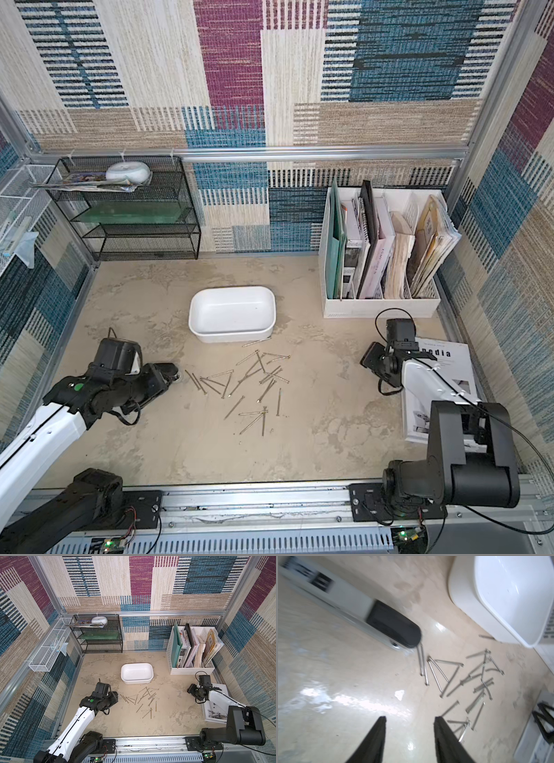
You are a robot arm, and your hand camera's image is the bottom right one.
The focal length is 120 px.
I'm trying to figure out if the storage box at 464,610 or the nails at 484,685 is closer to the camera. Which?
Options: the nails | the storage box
the storage box
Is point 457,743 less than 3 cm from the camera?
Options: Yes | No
No
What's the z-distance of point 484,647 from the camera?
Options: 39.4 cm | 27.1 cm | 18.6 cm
27.1 cm
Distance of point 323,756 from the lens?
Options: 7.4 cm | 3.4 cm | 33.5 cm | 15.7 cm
15.7 cm
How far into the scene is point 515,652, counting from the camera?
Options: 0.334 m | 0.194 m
0.334 m
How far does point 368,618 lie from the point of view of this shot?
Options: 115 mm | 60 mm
115 mm
